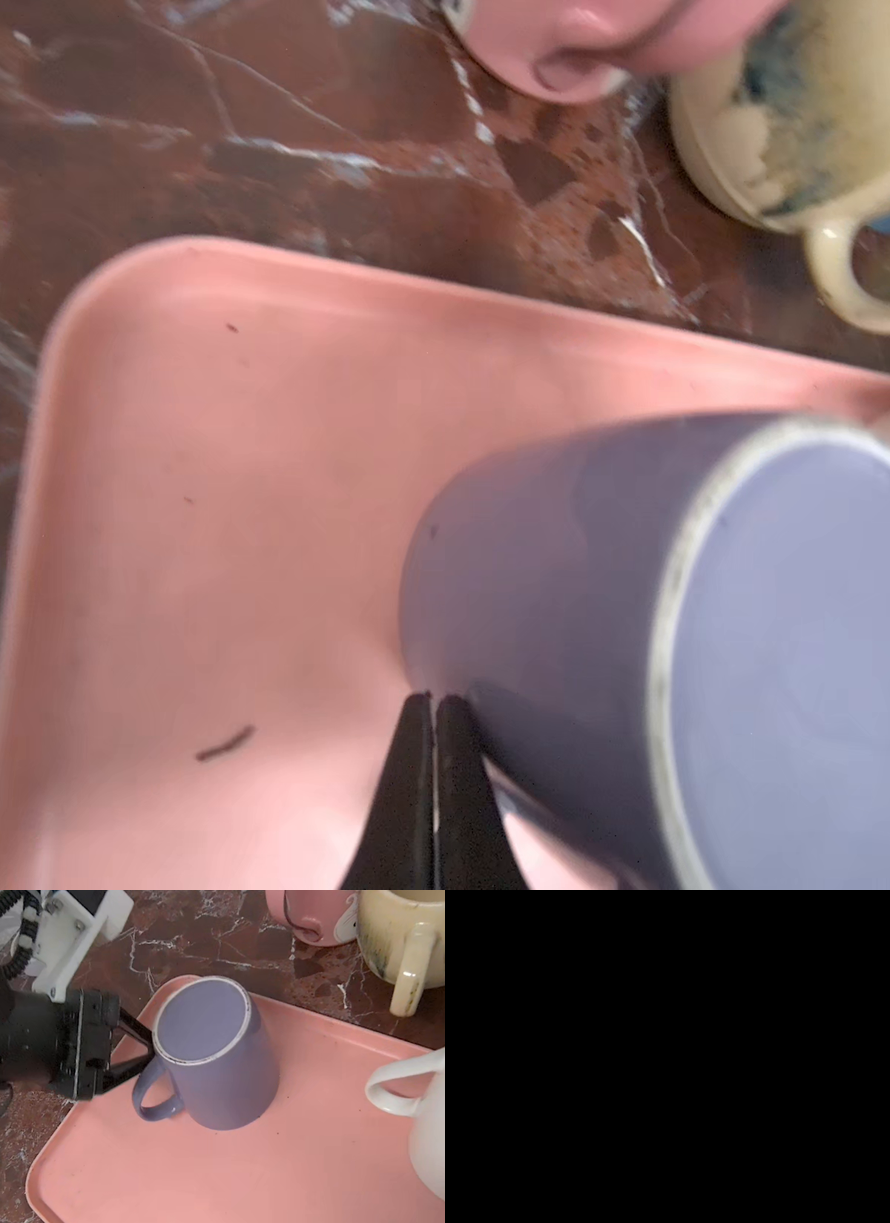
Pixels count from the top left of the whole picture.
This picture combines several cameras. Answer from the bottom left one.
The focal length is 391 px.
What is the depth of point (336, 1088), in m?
0.312
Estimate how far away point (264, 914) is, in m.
0.427
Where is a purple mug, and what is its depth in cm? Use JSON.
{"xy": [211, 1054], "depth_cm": 26.4}
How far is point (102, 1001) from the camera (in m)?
0.250
